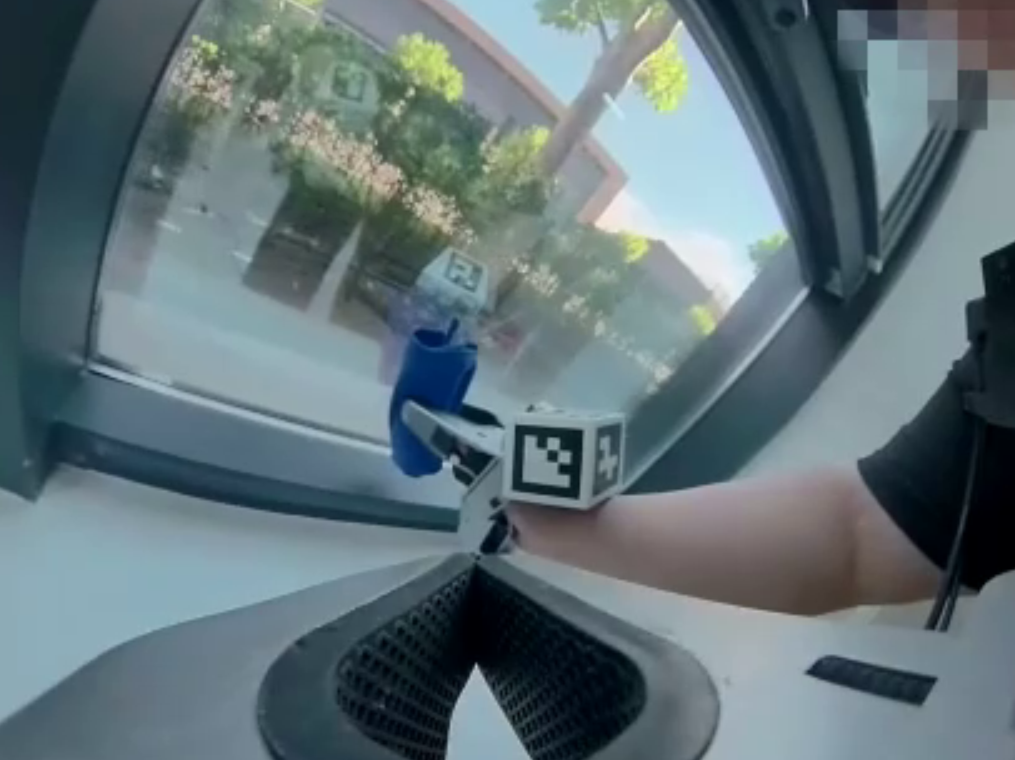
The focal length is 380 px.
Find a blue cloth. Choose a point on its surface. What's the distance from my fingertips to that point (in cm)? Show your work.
Where the fingertips would meet: pixel (491, 545), depth ≈ 11.0 cm
Blue cloth: pixel (438, 363), depth ≈ 33.4 cm
Forward = object depth − fingertip depth = 33.4 − 11.0 = 22.4 cm
Right of the fingertips ≈ -3.2 cm
Down from the fingertips ≈ -6.1 cm
Straight-line distance = √(forward² + right² + down²) = √(22.4² + (-3.2)² + (-6.1)²) = 23.4 cm
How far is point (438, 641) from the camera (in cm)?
8.4
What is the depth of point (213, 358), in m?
0.34
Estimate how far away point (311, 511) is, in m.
0.36
